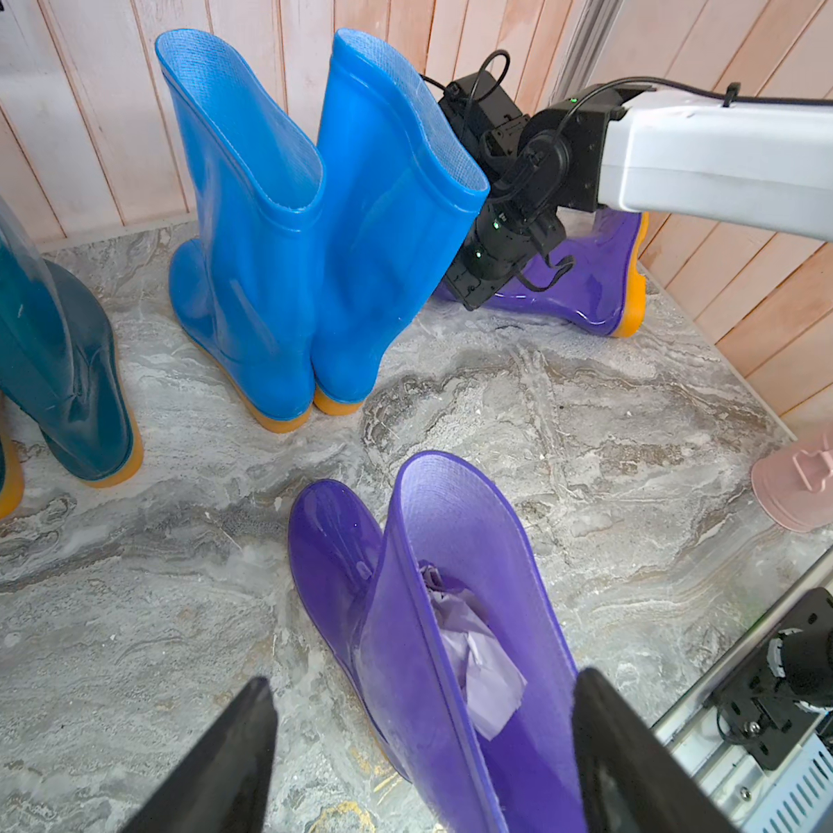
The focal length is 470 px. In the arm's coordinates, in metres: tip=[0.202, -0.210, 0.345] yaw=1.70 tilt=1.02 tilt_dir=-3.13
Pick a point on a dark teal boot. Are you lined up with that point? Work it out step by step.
Dark teal boot: pixel (13, 307)
Spot straight below the gripper: (347, 714)
Error right in the picture ≈ -0.183 m
Error up in the picture ≈ 0.156 m
Picture right, in the arm's axes = (cos(yaw), sin(yaw)) = (cos(1.70), sin(1.70)) = (-0.129, 0.992)
Picture up, in the arm's axes = (-sin(yaw), cos(yaw)) = (-0.992, -0.129)
Move = error right × picture right + error up × picture up = -0.183 × (-0.129, 0.992) + 0.156 × (-0.992, -0.129) = (-0.131, -0.202) m
Goal = tip + move = (0.202, -0.210) + (-0.131, -0.202) = (0.071, -0.412) m
Distance to move = √((-0.131)² + (-0.202)²) = 0.241 m
Lined up (within 0.02 m)? 0.241 ≥ 0.02, so no
